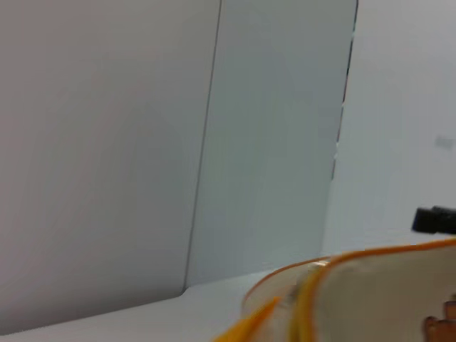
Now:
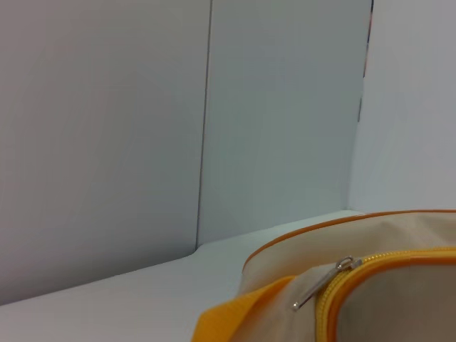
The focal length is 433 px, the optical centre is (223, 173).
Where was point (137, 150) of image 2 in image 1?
[140, 197]
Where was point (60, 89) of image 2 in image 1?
[81, 141]
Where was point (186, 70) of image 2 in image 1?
[187, 128]
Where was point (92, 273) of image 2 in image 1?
[92, 309]
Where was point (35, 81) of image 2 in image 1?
[62, 134]
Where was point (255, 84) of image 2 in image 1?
[244, 142]
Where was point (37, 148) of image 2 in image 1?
[57, 192]
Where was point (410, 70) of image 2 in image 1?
[378, 137]
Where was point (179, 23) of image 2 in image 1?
[183, 89]
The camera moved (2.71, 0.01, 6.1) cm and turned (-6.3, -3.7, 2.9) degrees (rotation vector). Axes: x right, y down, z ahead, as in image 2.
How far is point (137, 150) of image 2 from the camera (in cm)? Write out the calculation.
Match in image 1: (140, 197)
Lens distortion: small
Corrected for the turn = (140, 197) rotated by (6.3, 3.7, -2.9) degrees = (169, 153)
Parallax in x = 169 - 137 = 32 px
Pixels from centre = 169 - 223 = -54 px
Depth = (focal length × move right - pixels from centre × move ahead) / parallax = (433 × 2.71 - (-54) × 6.1) / 32 = (1173.43 - (-329.4)) / 32 = 1502.83 / 32 = 47.0 cm
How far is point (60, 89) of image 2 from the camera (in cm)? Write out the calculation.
Match in image 1: (81, 141)
Lens distortion: small
Corrected for the turn = (81, 141) rotated by (6.3, 3.7, -2.9) degrees = (107, 100)
Parallax in x = 107 - 60 = 47 px
Pixels from centre = 107 - 223 = -116 px
Depth = (focal length × move right - pixels from centre × move ahead) / parallax = (433 × 2.71 - (-116) × 6.1) / 47 = (1173.43 - (-707.6)) / 47 = 1881.03 / 47 = 40.0 cm
